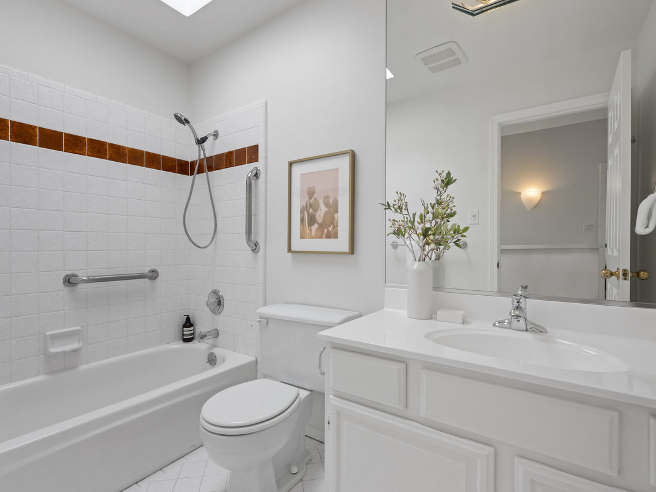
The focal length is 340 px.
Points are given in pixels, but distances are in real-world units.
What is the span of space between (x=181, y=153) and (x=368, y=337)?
209 cm

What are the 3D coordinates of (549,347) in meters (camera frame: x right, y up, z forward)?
(0.69, -0.32, 1.06)

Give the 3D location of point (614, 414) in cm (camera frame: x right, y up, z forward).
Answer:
(58, -34, 70)

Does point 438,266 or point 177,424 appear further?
point 177,424

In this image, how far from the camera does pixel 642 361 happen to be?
0.88 metres

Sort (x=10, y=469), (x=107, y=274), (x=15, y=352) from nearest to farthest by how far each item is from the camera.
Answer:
(x=10, y=469) < (x=15, y=352) < (x=107, y=274)

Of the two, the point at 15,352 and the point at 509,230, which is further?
the point at 15,352

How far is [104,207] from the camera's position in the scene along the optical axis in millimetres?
2029

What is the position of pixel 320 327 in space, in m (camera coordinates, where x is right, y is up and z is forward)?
(-0.04, -0.38, 1.57)

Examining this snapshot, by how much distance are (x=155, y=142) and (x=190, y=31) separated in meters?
0.75

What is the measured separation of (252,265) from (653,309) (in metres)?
1.82

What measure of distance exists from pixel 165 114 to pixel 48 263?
4.11 feet

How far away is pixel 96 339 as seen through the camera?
6.50 ft

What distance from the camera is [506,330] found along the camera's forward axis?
1.16 m

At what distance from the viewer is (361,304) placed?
5.53 feet

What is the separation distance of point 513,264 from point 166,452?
1.82m

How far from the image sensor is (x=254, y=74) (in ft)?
7.00

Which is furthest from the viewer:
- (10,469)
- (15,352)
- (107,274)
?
(107,274)

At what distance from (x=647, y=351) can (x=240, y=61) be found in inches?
97.1

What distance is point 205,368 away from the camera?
2.26 meters

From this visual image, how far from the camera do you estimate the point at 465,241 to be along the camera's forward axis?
4.50 ft

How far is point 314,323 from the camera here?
158cm
